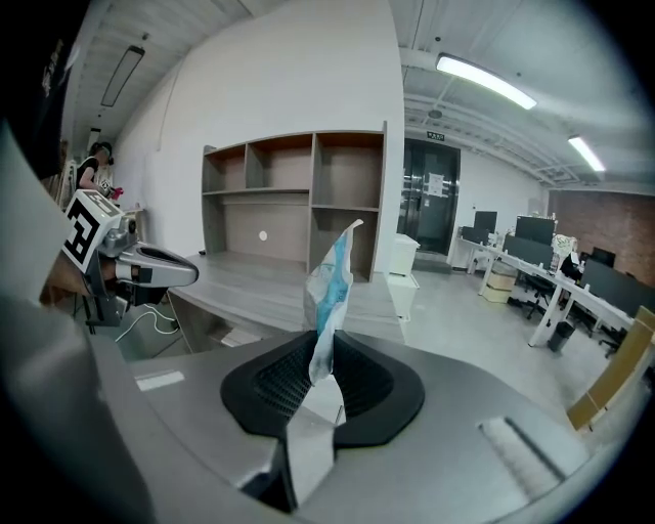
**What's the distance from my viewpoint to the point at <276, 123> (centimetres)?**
61.4 cm

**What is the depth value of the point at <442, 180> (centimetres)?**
277.0 cm

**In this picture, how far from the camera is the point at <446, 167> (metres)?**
2.642 m

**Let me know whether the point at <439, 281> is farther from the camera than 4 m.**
No

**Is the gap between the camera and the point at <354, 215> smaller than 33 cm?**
No

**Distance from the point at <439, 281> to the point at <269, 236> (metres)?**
2.951 m

